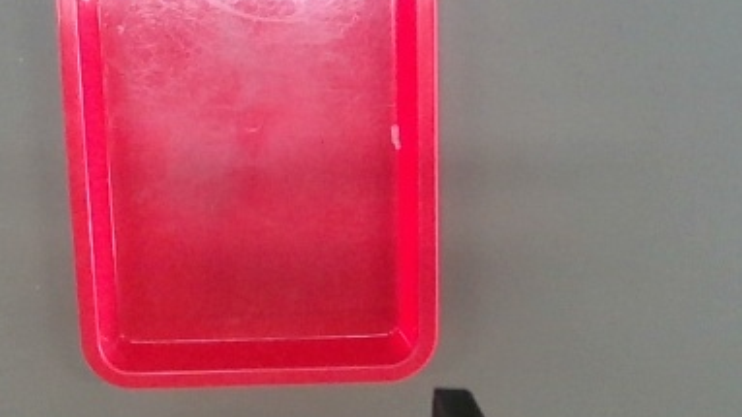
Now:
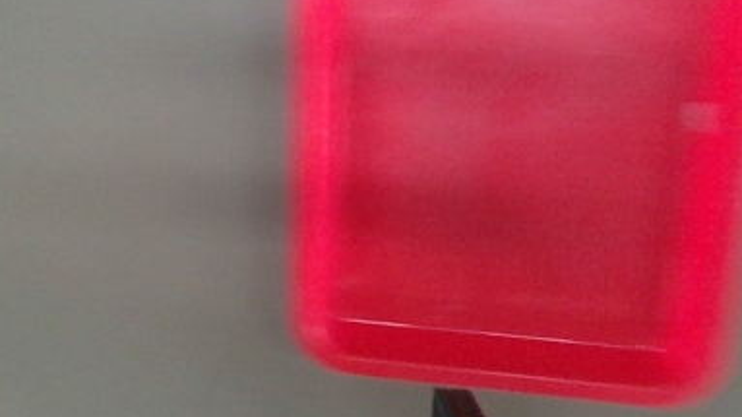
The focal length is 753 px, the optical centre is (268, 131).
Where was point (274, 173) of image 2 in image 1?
[57, 216]
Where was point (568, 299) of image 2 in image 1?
[315, 300]
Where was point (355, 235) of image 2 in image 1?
[132, 264]
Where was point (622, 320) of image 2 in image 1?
[360, 313]
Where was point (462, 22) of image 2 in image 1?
[202, 73]
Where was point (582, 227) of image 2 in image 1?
[318, 237]
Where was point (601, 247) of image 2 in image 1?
[335, 252]
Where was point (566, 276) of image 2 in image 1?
[311, 280]
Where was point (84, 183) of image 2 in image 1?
out of view
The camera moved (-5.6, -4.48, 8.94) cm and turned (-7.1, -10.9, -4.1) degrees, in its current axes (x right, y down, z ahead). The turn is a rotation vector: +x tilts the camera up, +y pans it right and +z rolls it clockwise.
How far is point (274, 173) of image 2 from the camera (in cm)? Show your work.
Same point in image 1: (57, 216)
Lens distortion: small
With the camera's turn undone = (57, 216) rotated by (7.1, 10.9, 4.1) degrees = (204, 111)
Shift in x = 204 − 274 = -70 px
Pixels from centre = 204 − 268 = -64 px
Depth = (focal length × move right − pixels from centre × move ahead) / shift = (753 × (-5.6) − (-64) × 8.94) / (-70) = (-4216.8 − (-572.16)) / (-70) = -3644.64 / (-70) = 52.1 cm
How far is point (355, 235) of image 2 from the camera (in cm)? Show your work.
Same point in image 1: (132, 264)
Lens distortion: small
With the camera's turn undone = (132, 264) rotated by (7.1, 10.9, 4.1) degrees = (272, 163)
Shift in x = 272 − 355 = -83 px
Pixels from centre = 272 − 268 = 4 px
Depth = (focal length × move right − pixels from centre × move ahead) / shift = (753 × (-5.6) − 4 × 8.94) / (-83) = (-4216.8 − 35.76) / (-83) = -4252.56 / (-83) = 51.2 cm
